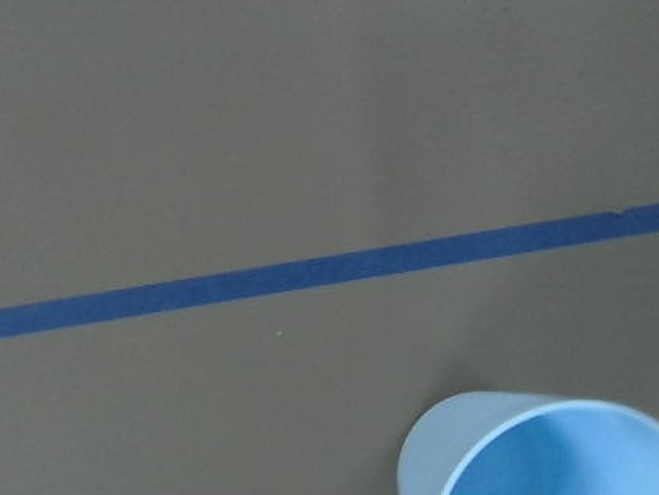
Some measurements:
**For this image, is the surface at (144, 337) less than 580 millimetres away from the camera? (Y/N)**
Y.

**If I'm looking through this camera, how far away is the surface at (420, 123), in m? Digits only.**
0.274

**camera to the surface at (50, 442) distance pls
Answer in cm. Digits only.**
25.5

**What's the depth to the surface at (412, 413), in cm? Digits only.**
27.3

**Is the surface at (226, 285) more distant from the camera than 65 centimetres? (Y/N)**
N.

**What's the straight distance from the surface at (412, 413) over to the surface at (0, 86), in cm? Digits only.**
18.5

